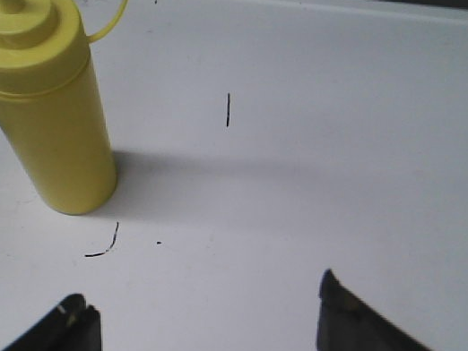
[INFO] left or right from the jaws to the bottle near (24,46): left
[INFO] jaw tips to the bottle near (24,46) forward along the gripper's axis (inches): 4.9
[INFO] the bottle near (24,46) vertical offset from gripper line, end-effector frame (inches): up by 2.6
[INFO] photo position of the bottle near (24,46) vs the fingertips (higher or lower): higher
